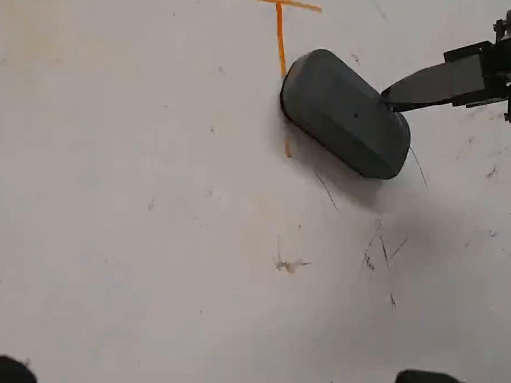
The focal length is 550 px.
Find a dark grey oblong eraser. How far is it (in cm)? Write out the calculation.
Position in the image: (330, 101)
Opposite edges: (322, 146), (371, 86)
Size in the image = √((371 - 322)² + (146 - 86)²) = 77 px
Real size ≈ 6.1 cm
Distance = focal length × real size / size in the image = 550 × 6.1 / 77 = 43.6 cm
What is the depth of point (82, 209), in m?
0.33
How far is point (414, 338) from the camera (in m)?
0.50
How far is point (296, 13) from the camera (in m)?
0.41
